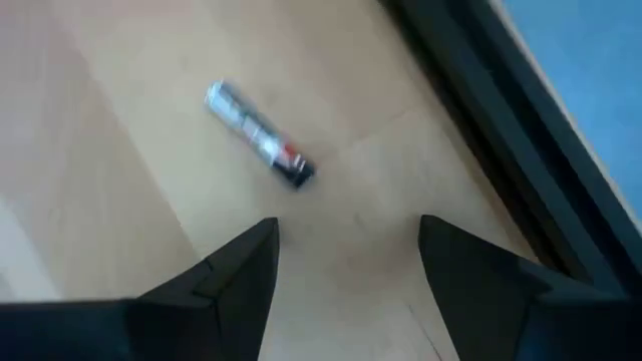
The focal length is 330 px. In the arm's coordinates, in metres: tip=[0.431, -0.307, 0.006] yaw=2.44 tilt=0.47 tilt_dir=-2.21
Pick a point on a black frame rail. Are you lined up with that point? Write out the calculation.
Black frame rail: at (502, 131)
Going straight down, the gripper lands at: (350, 233)
Gap right in the image ≈ 0.048 m
Gap up in the image ≈ 0.033 m
Image right, in the arm's axes = (cos(yaw), sin(yaw)) = (cos(2.44), sin(2.44)) = (-0.764, 0.645)
Image up, in the arm's axes = (-sin(yaw), cos(yaw)) = (-0.645, -0.764)
Move = gap right × image right + gap up × image up = 0.048 × (-0.764, 0.645) + 0.033 × (-0.645, -0.764) = (-0.058, 0.006) m
New position = tip + move = (0.431, -0.307) + (-0.058, 0.006) = (0.373, -0.301) m
Distance to move = √((-0.058)² + 0.006²) = 0.058 m
Lined up (within 0.02 m)? 0.058 ≥ 0.02, so no
